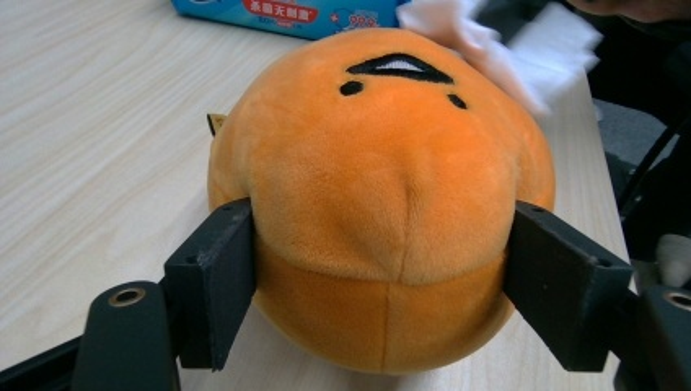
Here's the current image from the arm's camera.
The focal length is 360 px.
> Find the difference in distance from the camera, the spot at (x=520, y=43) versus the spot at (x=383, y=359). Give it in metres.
0.053
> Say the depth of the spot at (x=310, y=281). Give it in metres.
0.078
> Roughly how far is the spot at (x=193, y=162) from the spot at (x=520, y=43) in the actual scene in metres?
0.173
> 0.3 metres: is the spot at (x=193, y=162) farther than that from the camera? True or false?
false
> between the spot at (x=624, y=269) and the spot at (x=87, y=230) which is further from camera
spot at (x=87, y=230)
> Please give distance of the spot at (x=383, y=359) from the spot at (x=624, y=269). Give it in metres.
0.053
